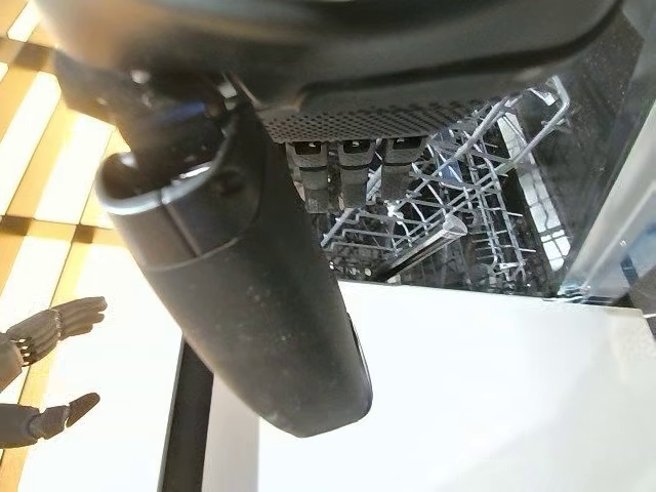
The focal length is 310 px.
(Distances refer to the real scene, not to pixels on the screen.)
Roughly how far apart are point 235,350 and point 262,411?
0.027 meters

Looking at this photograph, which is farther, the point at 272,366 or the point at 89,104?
the point at 272,366

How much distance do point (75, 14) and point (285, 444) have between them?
0.294 m

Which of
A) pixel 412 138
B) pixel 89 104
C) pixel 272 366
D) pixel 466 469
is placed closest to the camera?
pixel 89 104

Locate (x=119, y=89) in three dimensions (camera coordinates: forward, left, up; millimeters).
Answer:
(46, 31, 25)

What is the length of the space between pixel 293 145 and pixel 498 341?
0.424m

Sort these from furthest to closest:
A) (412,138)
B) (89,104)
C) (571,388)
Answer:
1. (571,388)
2. (412,138)
3. (89,104)

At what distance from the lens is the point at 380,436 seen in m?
0.300

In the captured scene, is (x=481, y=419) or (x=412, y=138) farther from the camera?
(x=481, y=419)

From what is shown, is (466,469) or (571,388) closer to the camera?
(466,469)

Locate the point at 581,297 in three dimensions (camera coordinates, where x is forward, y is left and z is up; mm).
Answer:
(448, -367, -59)

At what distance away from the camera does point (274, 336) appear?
0.066m

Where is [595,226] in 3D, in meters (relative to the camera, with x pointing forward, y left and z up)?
(0.315, -0.272, 0.031)

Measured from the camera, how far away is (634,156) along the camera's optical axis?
0.764 feet

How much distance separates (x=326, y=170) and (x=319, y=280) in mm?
87

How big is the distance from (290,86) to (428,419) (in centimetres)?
36.0

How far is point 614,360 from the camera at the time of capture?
1.646ft

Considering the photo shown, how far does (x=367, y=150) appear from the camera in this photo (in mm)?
129

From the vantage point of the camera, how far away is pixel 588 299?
17.80 inches

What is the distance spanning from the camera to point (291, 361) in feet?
0.234

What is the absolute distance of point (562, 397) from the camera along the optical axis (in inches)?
16.53

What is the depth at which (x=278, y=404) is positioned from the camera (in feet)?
0.261

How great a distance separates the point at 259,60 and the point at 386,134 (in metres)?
0.045
